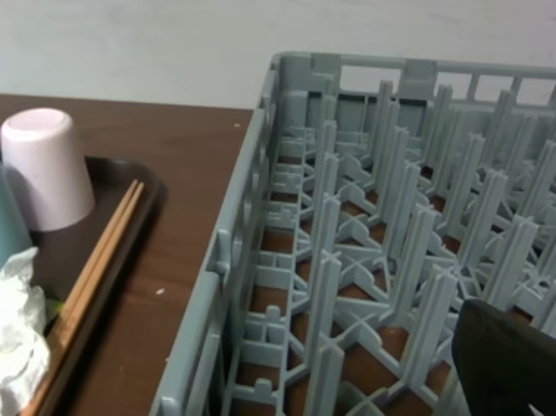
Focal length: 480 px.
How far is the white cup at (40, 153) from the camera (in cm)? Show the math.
Actual size: about 9.9 cm
Edges: (27, 111), (64, 227)
Size in pixels = sqrt((64 - 27)^2 + (227 - 111)^2) = 122 px
Depth = focal length * actual size / size in pixels = 480 * 9.9 / 122 = 39.0 cm
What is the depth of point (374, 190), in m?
0.447
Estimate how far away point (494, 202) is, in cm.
32.2
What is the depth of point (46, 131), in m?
0.363
